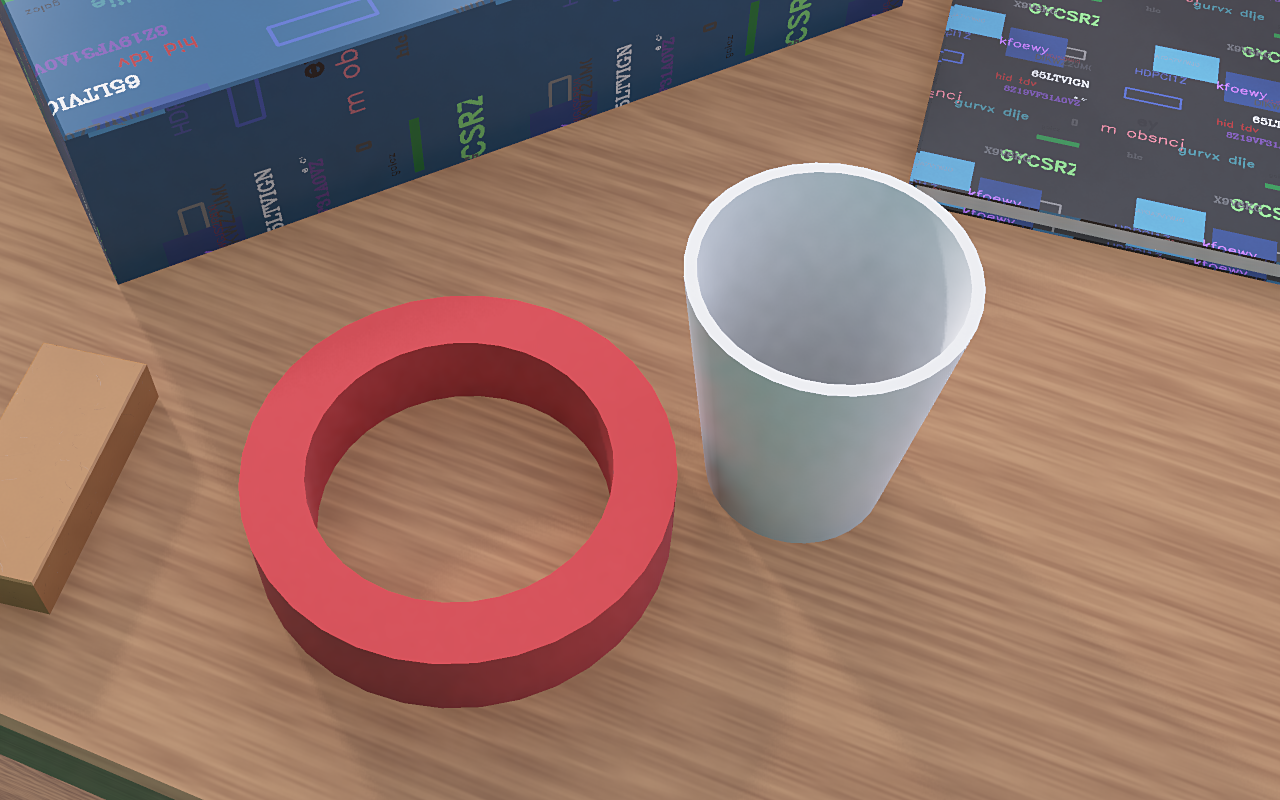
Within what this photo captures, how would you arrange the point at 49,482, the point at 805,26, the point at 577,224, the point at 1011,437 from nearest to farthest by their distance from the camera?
the point at 49,482, the point at 1011,437, the point at 577,224, the point at 805,26

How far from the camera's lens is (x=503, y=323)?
0.417 m

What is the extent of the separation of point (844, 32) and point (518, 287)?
15.1 centimetres

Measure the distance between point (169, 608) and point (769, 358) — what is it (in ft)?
0.543

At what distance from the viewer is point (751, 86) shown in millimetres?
506

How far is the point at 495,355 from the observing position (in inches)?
16.41

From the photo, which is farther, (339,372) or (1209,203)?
(1209,203)

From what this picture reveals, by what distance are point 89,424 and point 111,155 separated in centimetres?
7.1

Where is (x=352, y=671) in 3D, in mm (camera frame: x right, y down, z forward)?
(-68, 64, 376)

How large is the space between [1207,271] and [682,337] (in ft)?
0.518

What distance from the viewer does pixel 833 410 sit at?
1.130ft

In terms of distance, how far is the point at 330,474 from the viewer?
0.416 m

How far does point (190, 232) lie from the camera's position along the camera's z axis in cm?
44.8

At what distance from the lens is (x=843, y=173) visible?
376mm

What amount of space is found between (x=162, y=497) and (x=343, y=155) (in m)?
0.112

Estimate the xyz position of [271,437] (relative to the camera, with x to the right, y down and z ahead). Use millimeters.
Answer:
(-92, 9, 394)

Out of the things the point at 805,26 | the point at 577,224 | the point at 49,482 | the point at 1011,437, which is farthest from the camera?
the point at 805,26

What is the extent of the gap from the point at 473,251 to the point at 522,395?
5.7 cm

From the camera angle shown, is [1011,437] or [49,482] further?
[1011,437]

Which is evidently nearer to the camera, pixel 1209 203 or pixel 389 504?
pixel 389 504

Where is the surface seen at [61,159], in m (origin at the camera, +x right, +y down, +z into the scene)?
(-0.174, -0.072, 0.478)

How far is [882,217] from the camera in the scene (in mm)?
381

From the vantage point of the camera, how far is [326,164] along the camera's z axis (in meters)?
0.454
